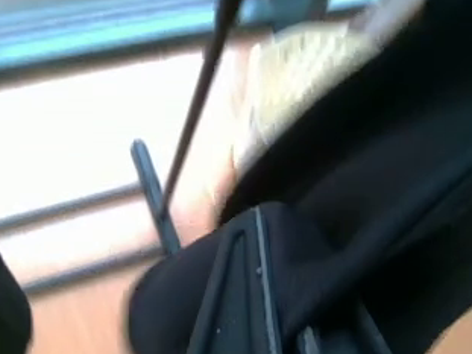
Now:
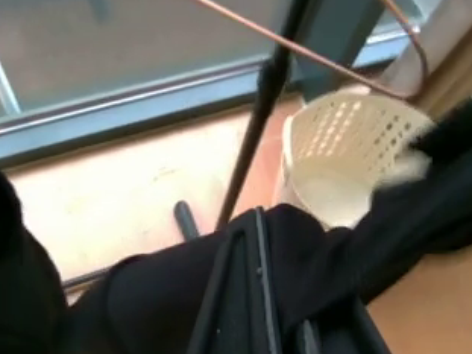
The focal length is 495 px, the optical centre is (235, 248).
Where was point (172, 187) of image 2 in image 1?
[127, 123]
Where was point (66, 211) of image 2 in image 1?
[10, 141]
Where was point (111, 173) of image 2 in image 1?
[62, 102]
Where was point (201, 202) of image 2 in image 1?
[157, 141]
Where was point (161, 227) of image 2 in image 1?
[117, 166]
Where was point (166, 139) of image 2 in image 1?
[124, 68]
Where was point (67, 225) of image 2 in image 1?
[11, 156]
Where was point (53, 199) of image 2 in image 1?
out of view
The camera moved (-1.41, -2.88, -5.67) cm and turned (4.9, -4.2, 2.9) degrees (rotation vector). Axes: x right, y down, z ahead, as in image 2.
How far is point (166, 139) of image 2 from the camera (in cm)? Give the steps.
Match in image 1: (124, 68)
Lens distortion: small
With the camera's turn undone = (124, 68) rotated by (-4.9, 4.2, -2.9) degrees = (156, 121)
Disparity in y = 121 − 139 = -18 px
Pixels from centre = 121 − 248 = -127 px
Depth = (focal length × move down − pixels from centre × move ahead) ÷ disparity = (495 × (-2.88) − (-127) × (-5.67)) ÷ (-18) = (-1425.6 − 720.09) ÷ (-18) = -2145.69 ÷ (-18) = 119.2 cm
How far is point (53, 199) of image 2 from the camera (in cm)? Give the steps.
Match in image 1: out of view, so can't triangulate
Estimated depth ≈ 112.7 cm
